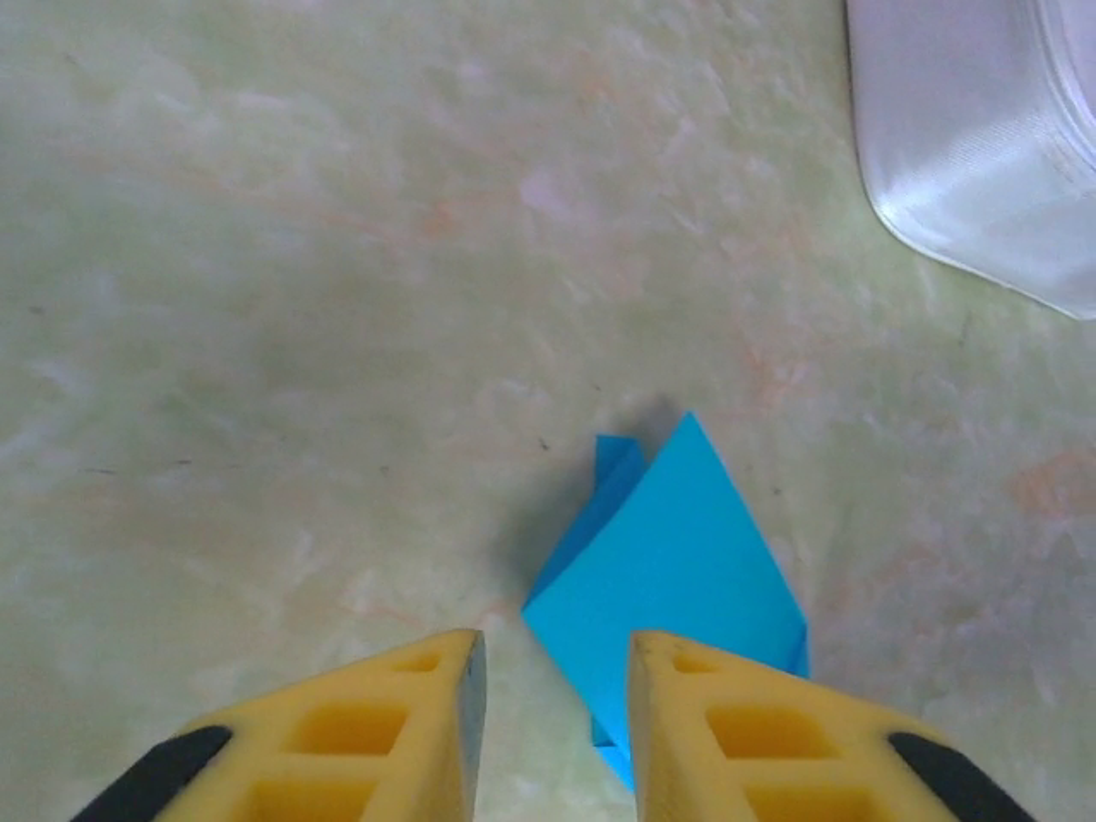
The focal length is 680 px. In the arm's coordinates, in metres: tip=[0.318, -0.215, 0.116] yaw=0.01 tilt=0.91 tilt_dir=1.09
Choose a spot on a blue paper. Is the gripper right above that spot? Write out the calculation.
Blue paper: at (663, 552)
Where the gripper would land: (359, 604)
Error right in the image ≈ 0.090 m
Error up in the image ≈ 0.016 m
Image right, in the arm's axes = (cos(yaw), sin(yaw)) = (cos(0.01), sin(0.01)) = (1.000, 0.010)
Image up, in the arm's axes = (-sin(yaw), cos(yaw)) = (-0.010, 1.000)
Move = error right · image right + error up · image up = 0.090 · (1.000, 0.010) + 0.016 · (-0.010, 1.000) = (0.090, 0.017) m
Goal = tip + move = (0.318, -0.215) + (0.090, 0.017) = (0.408, -0.198) m
Length of the move = √(0.090² + 0.017²) = 0.092 m
Lined up (within 0.02 m)? 0.092 ≥ 0.02, so no
